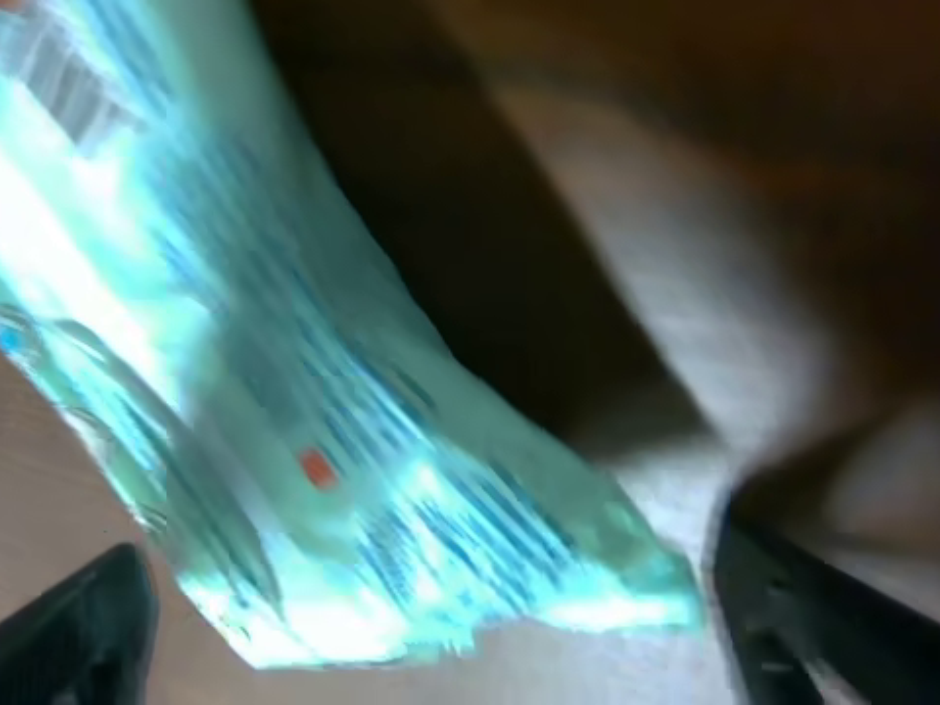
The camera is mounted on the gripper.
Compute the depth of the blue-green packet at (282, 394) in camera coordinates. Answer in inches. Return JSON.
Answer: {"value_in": 3}
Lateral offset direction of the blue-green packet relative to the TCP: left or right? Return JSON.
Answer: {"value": "left"}
